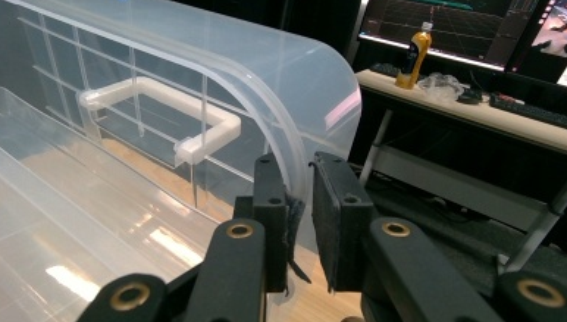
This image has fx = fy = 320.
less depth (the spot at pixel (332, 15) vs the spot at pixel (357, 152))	The spot at pixel (332, 15)
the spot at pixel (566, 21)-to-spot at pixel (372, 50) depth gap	415 millimetres
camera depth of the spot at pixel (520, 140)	877 millimetres
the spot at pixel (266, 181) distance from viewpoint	92 millimetres
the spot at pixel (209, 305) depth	51 millimetres
